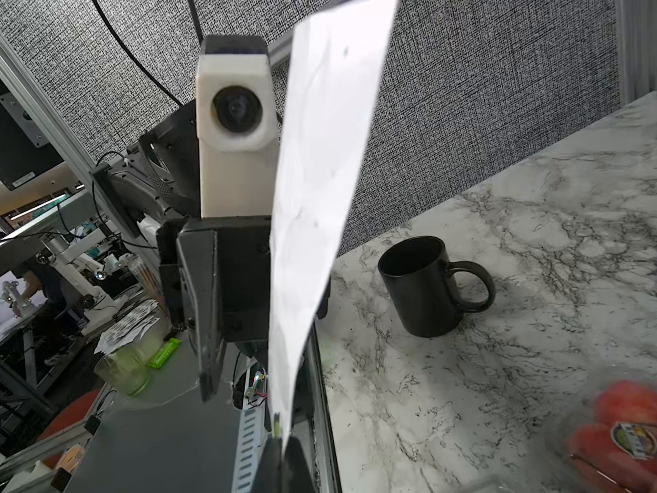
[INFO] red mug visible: No
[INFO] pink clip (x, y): Not in the image
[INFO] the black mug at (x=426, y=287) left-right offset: 17.3 cm right
